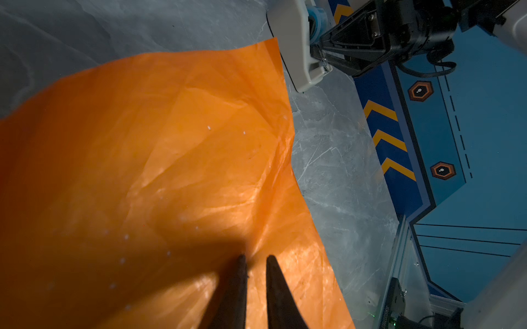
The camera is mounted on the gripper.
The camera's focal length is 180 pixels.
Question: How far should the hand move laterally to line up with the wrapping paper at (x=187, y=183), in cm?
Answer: It comes to 3.0 cm left.

